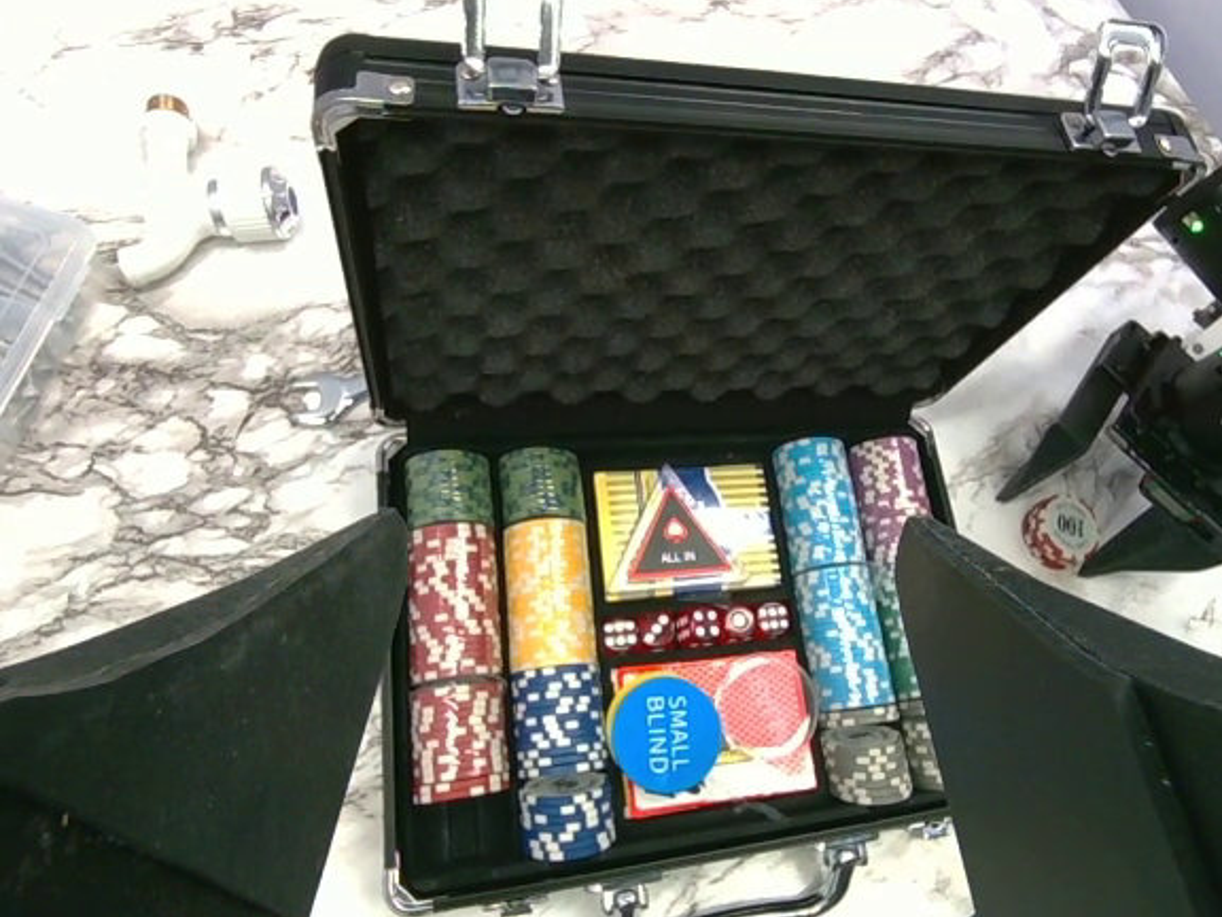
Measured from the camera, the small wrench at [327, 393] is 43 cm away.
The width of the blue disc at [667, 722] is 5 cm.
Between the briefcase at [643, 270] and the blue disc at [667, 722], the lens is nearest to the briefcase.
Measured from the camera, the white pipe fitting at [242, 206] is 42 cm away.
